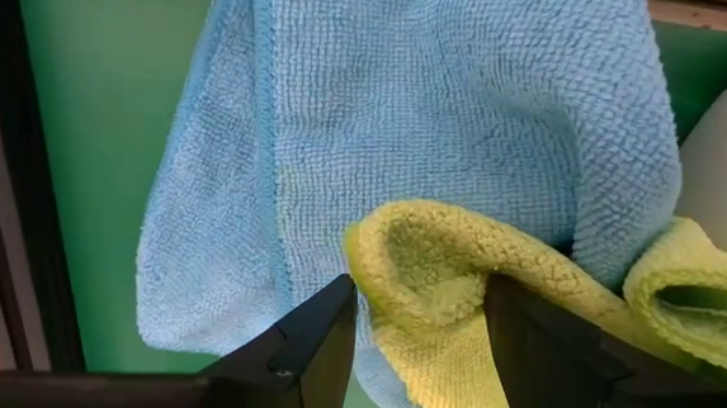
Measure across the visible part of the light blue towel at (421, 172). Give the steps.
Actual size ≈ 15.0 cm
Edges: (159, 172), (679, 172)
Apparent size = 679 - 159 = 520 px
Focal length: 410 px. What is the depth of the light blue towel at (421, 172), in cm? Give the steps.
Depth = focal length * actual size / apparent size = 410 * 15.0 / 520 = 11.8 cm
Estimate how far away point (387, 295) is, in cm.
10.0
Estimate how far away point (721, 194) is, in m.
0.129
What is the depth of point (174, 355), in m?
0.183
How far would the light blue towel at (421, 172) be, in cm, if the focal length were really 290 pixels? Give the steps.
Depth = focal length * actual size / apparent size = 290 * 15.0 / 520 = 8.4 cm
